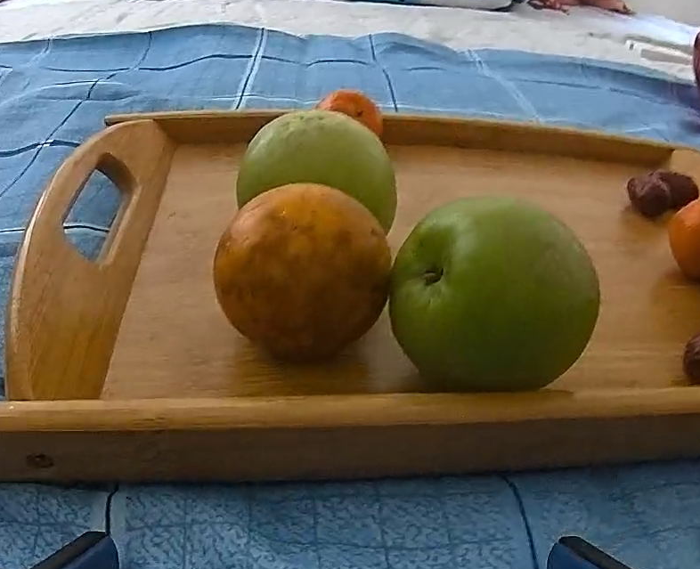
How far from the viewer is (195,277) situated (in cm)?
24.5

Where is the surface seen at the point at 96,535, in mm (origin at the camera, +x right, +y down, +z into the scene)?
(-53, 51, 123)

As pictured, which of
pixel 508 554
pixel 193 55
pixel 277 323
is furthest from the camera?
pixel 193 55

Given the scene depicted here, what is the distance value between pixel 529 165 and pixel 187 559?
0.984 feet

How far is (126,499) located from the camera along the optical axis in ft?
0.51

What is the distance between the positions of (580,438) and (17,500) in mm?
154

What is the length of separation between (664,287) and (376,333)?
0.14 metres

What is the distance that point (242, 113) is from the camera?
366 mm

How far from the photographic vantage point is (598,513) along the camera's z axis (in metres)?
0.17

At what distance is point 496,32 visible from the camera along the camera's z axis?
0.89 metres

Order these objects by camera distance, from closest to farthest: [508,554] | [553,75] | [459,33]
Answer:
[508,554] → [553,75] → [459,33]

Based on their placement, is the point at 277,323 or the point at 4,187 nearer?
the point at 277,323

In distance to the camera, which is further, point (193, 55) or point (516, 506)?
point (193, 55)

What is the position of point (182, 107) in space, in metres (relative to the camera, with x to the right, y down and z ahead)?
(-0.111, -0.121, 0.426)

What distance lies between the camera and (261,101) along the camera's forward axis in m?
0.45

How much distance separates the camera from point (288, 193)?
0.19 m

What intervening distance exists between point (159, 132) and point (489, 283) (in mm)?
249

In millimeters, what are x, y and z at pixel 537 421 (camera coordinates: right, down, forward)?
(49, 35, 166)

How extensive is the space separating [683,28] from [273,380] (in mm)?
1563

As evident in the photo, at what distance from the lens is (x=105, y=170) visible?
0.957 feet

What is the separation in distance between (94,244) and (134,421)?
0.14m

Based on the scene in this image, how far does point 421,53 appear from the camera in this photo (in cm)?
61.0
